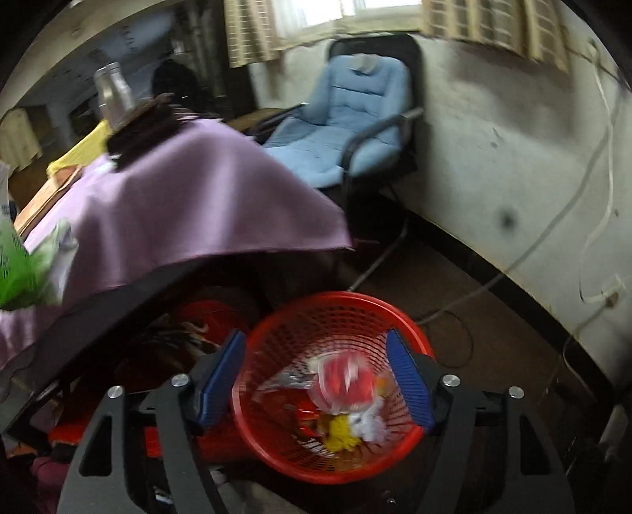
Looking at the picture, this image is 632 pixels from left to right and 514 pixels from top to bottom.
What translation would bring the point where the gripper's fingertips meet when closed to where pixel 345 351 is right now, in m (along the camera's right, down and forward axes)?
(0.041, 0.086, 0.219)

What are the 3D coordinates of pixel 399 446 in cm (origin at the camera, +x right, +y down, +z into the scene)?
(7.5, 16.2, 17.0)

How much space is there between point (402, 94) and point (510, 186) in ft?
1.476

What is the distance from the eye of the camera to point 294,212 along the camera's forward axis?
238 mm

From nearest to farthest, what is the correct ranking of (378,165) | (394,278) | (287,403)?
1. (287,403)
2. (378,165)
3. (394,278)

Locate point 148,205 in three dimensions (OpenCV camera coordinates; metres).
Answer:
(-0.141, -0.054, 0.163)

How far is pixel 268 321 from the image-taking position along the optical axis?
0.277 meters

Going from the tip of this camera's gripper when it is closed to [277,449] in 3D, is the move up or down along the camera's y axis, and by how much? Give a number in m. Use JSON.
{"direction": "down", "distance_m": 0.154}

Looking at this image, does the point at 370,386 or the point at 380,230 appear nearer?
the point at 370,386

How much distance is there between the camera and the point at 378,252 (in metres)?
1.071

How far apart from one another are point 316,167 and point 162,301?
0.619m

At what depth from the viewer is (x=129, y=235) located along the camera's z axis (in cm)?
16.1

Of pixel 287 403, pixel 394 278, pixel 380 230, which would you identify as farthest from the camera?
pixel 380 230

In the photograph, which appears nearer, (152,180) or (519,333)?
(152,180)

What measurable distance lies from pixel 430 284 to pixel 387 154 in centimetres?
56.2

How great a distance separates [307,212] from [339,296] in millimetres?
103

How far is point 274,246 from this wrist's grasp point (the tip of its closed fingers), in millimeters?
118

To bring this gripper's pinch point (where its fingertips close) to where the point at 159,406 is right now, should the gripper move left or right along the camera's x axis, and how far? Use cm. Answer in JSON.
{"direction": "left", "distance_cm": 5.1}

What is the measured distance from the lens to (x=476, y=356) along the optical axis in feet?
2.317

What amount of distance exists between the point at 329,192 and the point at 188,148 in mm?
508

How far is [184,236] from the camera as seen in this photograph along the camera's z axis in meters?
0.188

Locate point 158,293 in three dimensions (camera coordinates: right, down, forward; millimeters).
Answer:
(-173, 27, 225)

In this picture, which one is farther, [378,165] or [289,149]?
[289,149]

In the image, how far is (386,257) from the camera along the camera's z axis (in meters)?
1.052

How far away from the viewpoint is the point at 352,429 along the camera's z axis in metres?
0.250

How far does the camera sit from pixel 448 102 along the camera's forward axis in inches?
22.39

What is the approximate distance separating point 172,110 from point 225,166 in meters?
0.082
